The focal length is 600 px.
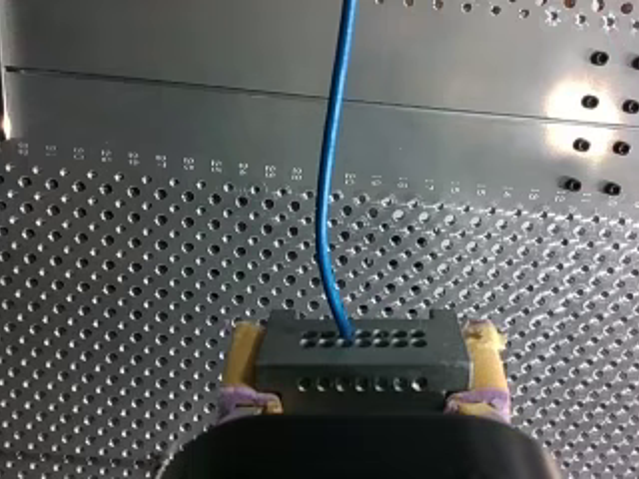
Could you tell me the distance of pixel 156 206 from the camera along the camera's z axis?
470mm

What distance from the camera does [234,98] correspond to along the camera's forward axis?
445 mm

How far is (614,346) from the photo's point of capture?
487 mm

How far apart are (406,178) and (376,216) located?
0.037 meters

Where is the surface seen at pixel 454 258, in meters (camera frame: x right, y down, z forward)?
(0.107, 0.015, 0.472)

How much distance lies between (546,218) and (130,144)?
32.0 centimetres

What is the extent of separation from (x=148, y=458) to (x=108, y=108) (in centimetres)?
29.6

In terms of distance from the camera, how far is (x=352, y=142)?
450mm

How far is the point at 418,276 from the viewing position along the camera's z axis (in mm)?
476

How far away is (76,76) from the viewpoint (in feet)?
1.468

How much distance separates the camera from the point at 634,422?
1.661 feet

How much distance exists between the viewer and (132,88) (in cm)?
44.6

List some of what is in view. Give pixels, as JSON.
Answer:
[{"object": "thin blue cable", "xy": [324, 200]}, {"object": "dark connector block", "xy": [360, 366]}]

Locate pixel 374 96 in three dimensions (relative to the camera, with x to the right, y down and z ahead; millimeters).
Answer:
(40, -104, 440)

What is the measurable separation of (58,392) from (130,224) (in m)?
0.163
